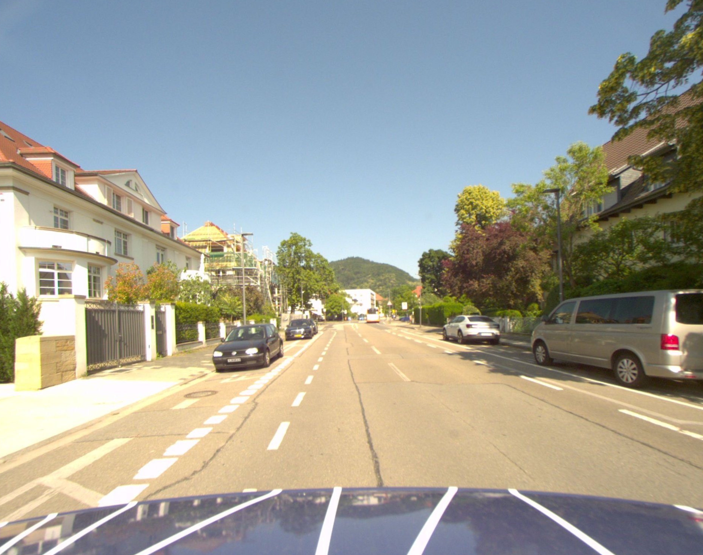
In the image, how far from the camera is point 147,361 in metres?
12.2

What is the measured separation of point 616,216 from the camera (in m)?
21.4

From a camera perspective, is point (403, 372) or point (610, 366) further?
point (403, 372)

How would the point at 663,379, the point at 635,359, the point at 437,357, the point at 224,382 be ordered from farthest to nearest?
1. the point at 437,357
2. the point at 224,382
3. the point at 635,359
4. the point at 663,379

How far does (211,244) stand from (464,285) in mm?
32039

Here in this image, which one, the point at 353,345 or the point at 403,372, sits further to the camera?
the point at 353,345

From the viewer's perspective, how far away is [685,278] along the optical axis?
11.0 m

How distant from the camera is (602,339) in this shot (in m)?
7.51

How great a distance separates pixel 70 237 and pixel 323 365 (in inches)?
558

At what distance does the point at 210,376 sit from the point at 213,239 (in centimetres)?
3791

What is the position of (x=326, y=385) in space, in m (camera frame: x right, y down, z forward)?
(-0.65, 2.63, 8.05)

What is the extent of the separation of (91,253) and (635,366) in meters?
21.5

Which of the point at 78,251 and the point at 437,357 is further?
the point at 78,251

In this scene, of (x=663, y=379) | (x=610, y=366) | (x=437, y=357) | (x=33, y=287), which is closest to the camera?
(x=663, y=379)

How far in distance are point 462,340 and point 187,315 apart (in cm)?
1340

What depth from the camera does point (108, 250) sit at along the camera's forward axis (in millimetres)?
18266

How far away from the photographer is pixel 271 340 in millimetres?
11569

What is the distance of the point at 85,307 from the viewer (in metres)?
9.55

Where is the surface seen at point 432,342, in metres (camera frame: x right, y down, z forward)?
(4.70, 3.91, 20.05)

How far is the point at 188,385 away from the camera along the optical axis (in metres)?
8.89

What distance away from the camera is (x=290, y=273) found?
64315 mm

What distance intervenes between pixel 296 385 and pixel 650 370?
715 centimetres

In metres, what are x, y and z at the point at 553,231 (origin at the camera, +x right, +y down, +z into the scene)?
(8.79, -1.92, 15.70)
